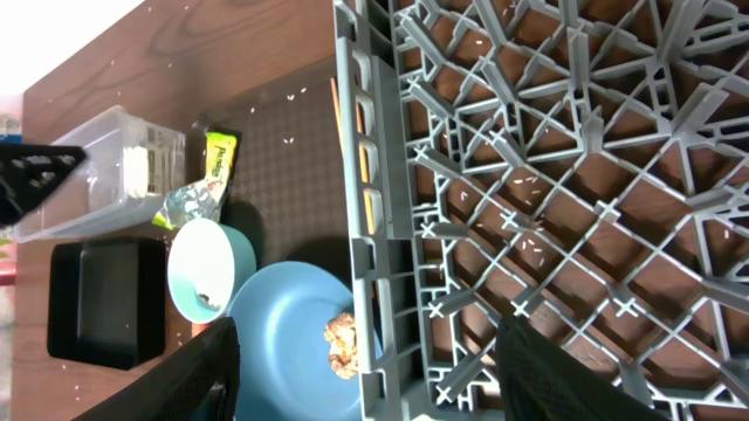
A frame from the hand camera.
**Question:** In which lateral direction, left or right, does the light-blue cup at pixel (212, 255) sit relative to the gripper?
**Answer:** It's left for the light-blue cup at pixel (212, 255).

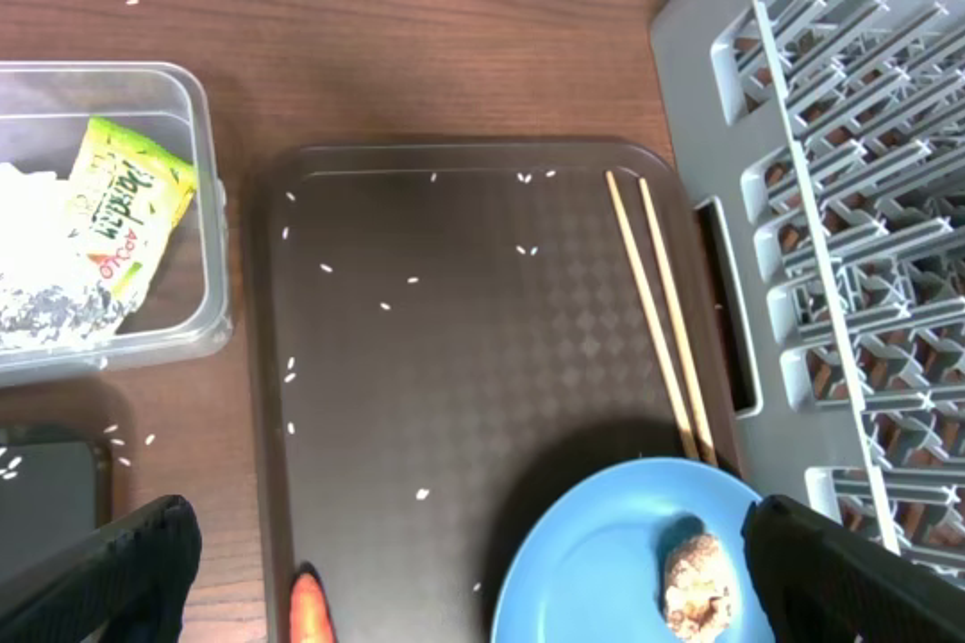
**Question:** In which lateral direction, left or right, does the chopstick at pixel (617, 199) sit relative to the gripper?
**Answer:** It's right for the chopstick at pixel (617, 199).

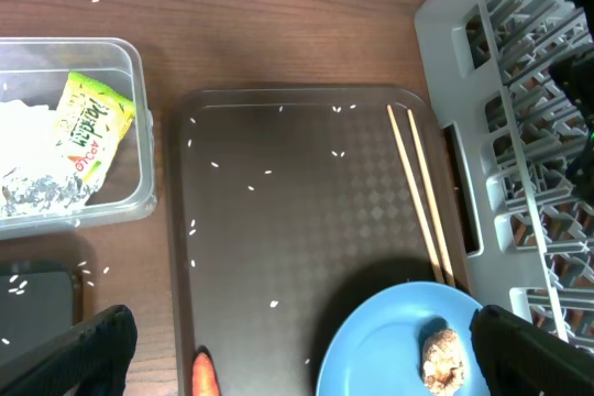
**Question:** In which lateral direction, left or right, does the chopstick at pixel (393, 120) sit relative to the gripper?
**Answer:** It's right for the chopstick at pixel (393, 120).

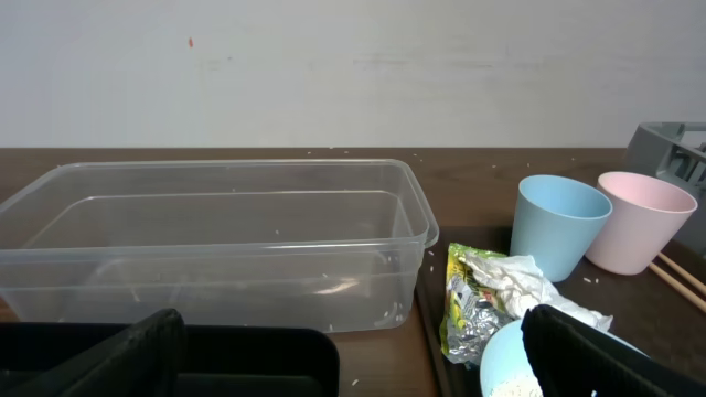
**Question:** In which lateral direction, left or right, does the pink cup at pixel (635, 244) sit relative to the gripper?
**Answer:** It's right for the pink cup at pixel (635, 244).

